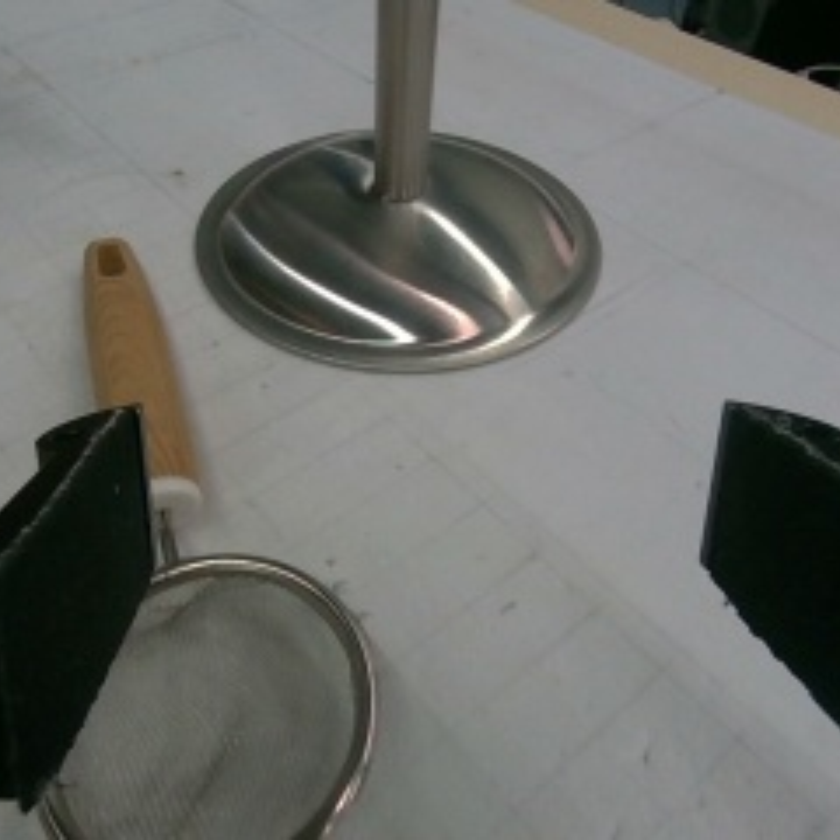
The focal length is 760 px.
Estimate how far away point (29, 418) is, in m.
0.224
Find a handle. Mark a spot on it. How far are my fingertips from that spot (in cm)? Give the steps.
Where the fingertips would meet: at (409, 463), depth ≈ 11.2 cm
Handle: at (134, 379), depth ≈ 20.8 cm
Ahead = object depth − fingertip depth = 20.8 − 11.2 = 9.6 cm
Right of the fingertips ≈ -6.7 cm
Down from the fingertips ≈ -1.7 cm
Distance = √(ahead² + right² + down²) = √(9.6² + (-6.7)² + (-1.7)²) = 11.8 cm
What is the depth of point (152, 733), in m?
0.163
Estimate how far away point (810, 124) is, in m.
0.338
